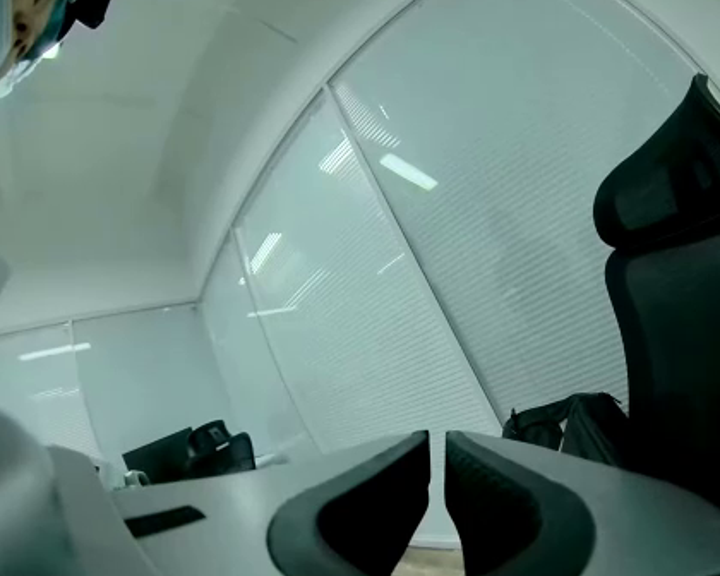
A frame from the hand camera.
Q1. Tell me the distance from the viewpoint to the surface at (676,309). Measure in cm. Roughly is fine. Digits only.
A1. 23

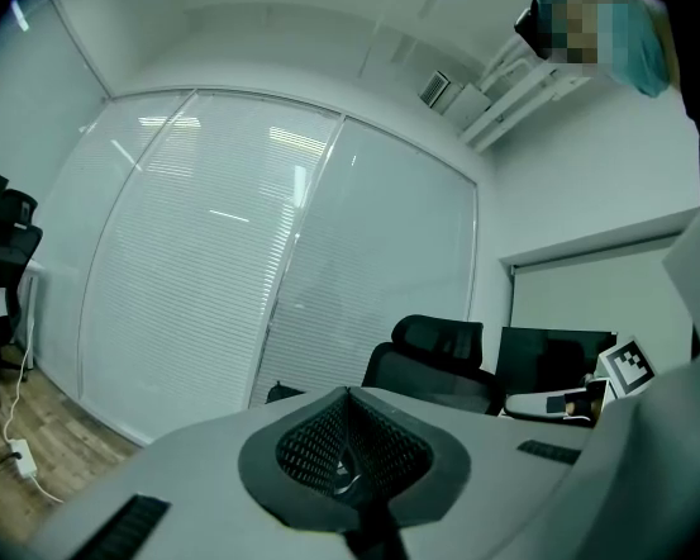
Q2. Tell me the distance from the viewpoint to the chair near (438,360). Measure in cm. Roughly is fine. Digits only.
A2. 61

